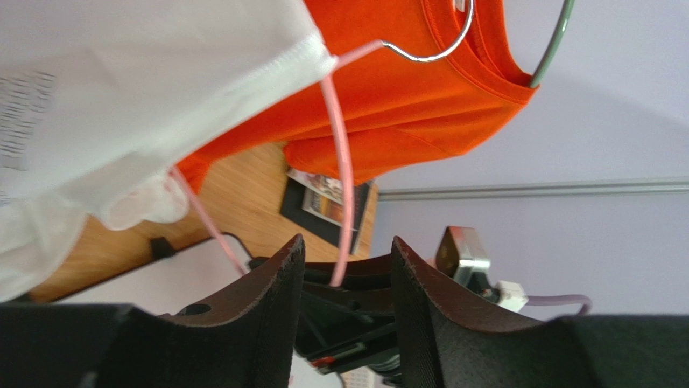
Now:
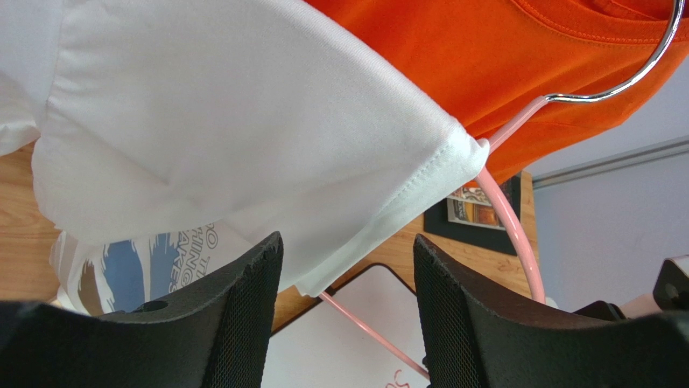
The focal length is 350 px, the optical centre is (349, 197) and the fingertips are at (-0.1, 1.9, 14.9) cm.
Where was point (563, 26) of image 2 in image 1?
[453, 58]
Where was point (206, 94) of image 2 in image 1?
out of view
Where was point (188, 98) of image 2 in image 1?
out of view
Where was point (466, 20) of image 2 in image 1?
[387, 21]
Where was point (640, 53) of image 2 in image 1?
[492, 101]
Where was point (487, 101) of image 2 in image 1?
[377, 100]
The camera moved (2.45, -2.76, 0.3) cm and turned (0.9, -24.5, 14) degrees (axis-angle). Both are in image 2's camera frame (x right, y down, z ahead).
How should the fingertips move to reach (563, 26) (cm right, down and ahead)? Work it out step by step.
Same point in image 1: (453, 58)
Lens distortion: small
With the camera's turn undone = (453, 58) rotated by (-0.9, 24.5, -14) degrees = (599, -14)
Parallax in y = -14 - 26 = -40 px
Pixels from centre = -14 - 197 = -211 px
Depth = (focal length * move down - pixels from centre * move ahead) / parallax = (350 * (-2.76) - (-211) * 0.3) / (-40) = (-966 - (-63.3)) / (-40) = -902.7 / (-40) = 22.6 cm
Right of the camera: about 14.0 cm
Down from the camera: about -11.2 cm
Offset = (right, down, depth) - fingertips = (14.0, -11.2, 22.6) - (-0.1, 1.9, 14.9) = (14.1, -13.1, 7.7) cm
If I closed now, would that point be between the fingertips? no
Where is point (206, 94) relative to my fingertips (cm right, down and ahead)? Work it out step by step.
Same point in image 1: out of view, so can't triangulate
Estimated depth: about 15.9 cm
Right of the camera = (x - centre x) * depth / focal length = (206 - 349) * 15.9 / 350 = -6.5 cm
Down from the camera = (y - centre y) * depth / focal length = (94 - 197) * 15.9 / 350 = -4.7 cm
Offset = (right, down, depth) - fingertips = (-6.5, -4.7, 15.9) - (-0.1, 1.9, 14.9) = (-6.4, -6.6, 1.0) cm
If I closed now, would that point be between the fingertips? no
